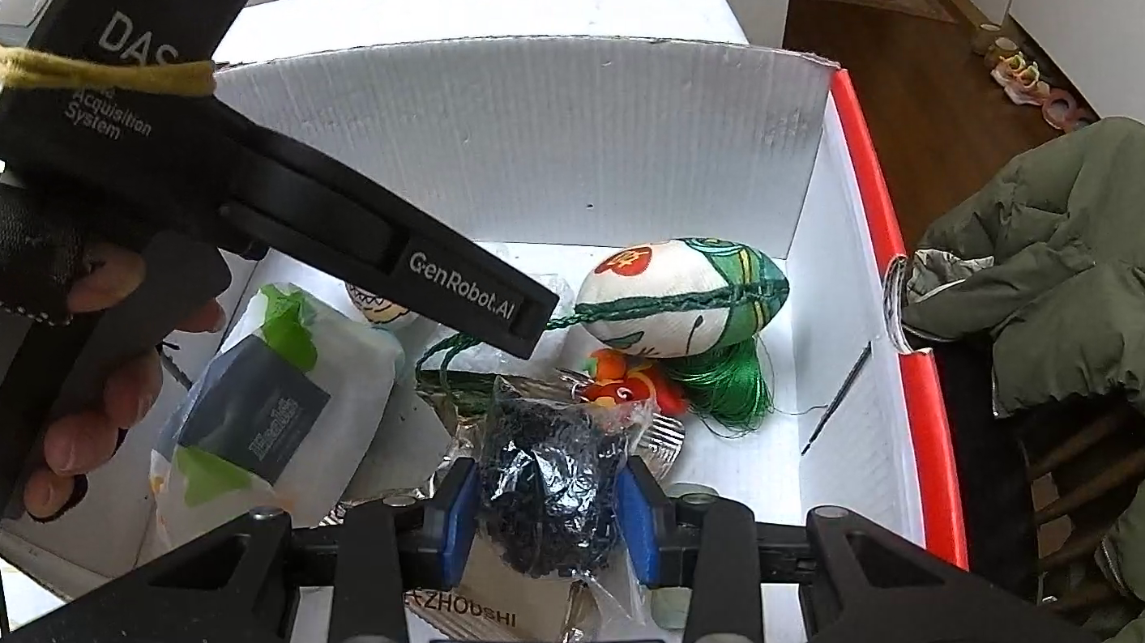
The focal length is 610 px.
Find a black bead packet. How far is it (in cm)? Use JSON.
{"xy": [550, 458], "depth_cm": 13.8}
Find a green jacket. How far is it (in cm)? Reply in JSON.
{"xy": [1018, 268], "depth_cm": 44.0}
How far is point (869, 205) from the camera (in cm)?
15.3
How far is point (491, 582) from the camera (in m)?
0.175
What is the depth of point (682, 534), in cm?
9.2
